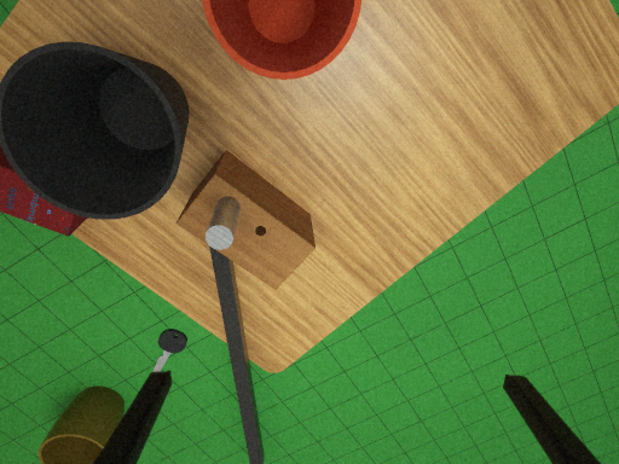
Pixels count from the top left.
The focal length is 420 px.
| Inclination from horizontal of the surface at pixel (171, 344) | 0° |
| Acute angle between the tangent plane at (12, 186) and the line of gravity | 90° |
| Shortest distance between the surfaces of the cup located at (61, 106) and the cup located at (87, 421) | 21.0 centimetres |
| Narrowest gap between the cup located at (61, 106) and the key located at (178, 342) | 15.1 centimetres |
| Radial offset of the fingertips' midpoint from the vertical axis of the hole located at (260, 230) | 4.1 centimetres |
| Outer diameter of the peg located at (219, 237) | 1.4 centimetres |
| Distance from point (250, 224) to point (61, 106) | 12.5 centimetres |
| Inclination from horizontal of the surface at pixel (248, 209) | 1° |
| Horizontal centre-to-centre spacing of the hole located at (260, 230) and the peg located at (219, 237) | 2.5 centimetres |
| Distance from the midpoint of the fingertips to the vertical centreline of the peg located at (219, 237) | 4.9 centimetres |
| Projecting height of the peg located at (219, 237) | 4.2 centimetres |
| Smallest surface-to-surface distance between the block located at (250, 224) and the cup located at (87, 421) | 19.9 centimetres |
